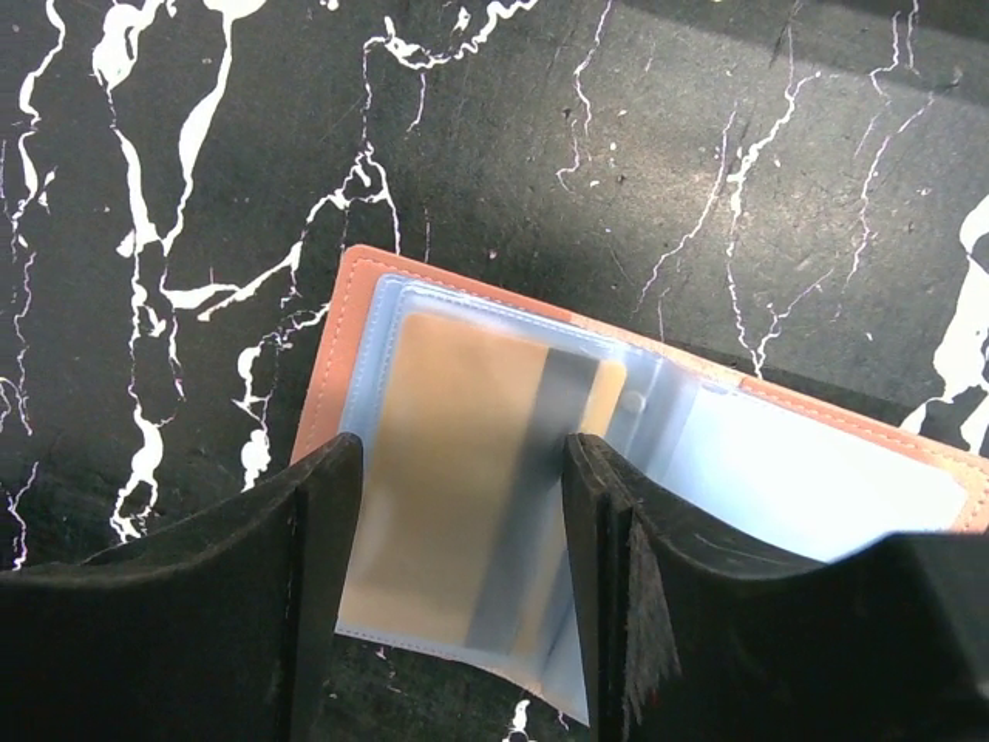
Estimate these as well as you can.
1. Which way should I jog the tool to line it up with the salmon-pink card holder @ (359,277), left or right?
left
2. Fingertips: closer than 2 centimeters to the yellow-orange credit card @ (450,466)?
yes
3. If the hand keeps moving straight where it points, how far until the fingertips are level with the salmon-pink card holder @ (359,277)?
3.4 centimeters
